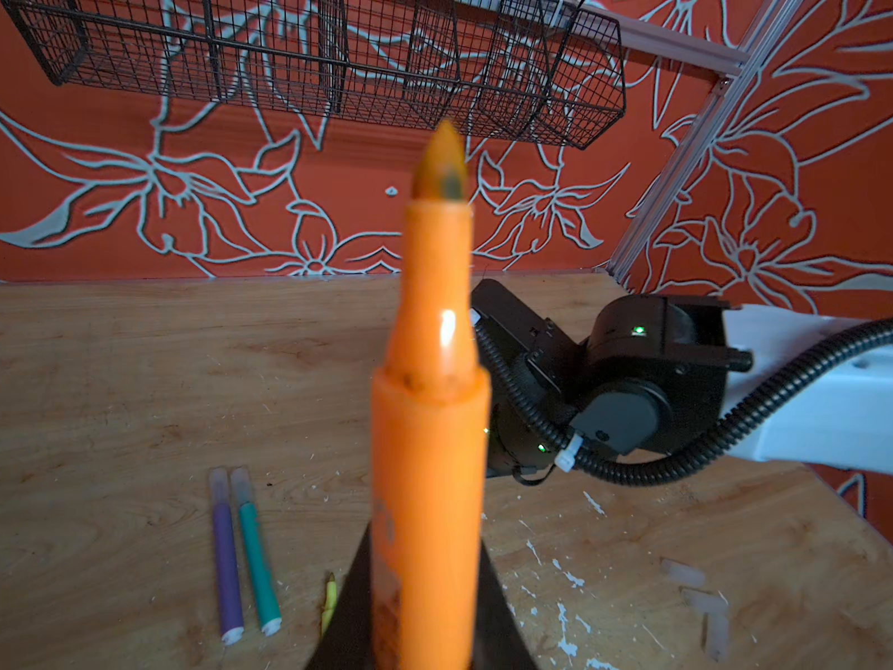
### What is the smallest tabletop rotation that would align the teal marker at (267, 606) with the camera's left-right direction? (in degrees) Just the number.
57

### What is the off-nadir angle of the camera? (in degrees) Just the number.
50

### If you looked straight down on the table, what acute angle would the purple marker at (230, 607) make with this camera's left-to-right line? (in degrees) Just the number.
61

